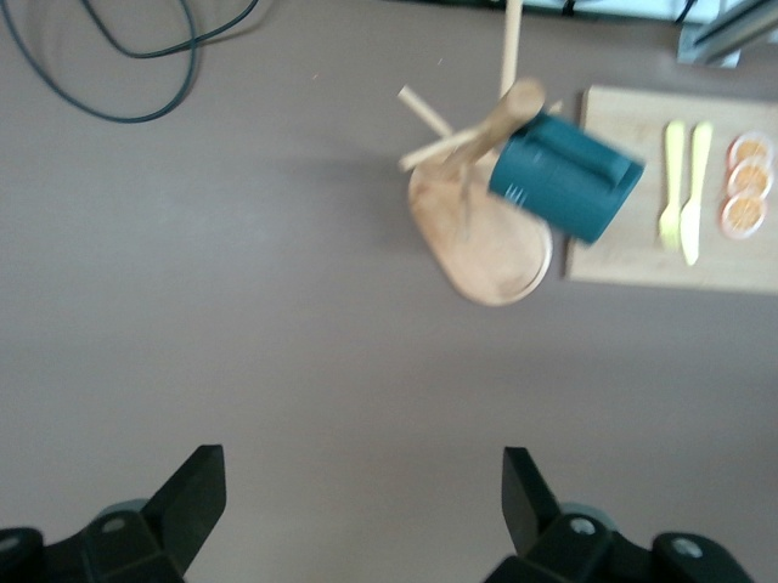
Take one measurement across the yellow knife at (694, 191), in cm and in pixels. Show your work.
True size ≈ 17.3 cm
Edge pixels: (686, 261), (702, 122)
Size in the image = sqrt((702 - 686)^2 + (261 - 122)^2) = 140 px
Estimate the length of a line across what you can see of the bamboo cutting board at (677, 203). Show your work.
True size ≈ 23.8 cm
Edge pixels: (671, 285), (687, 96)
Size in the image = sqrt((687 - 671)^2 + (285 - 96)^2) = 190 px
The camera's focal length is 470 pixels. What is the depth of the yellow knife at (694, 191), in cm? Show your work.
Distance = focal length * true size / size in the image = 470 * 17.3 / 140 = 58.1 cm
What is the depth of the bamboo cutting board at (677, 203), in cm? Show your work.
Distance = focal length * true size / size in the image = 470 * 23.8 / 190 = 58.9 cm
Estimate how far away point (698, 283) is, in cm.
60.9
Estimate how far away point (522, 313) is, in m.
0.613
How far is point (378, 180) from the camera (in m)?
0.586
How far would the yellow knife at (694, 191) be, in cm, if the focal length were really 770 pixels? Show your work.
Distance = focal length * true size / size in the image = 770 * 17.3 / 140 = 95.2 cm
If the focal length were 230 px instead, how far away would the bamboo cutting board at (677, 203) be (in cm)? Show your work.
Distance = focal length * true size / size in the image = 230 * 23.8 / 190 = 28.8 cm
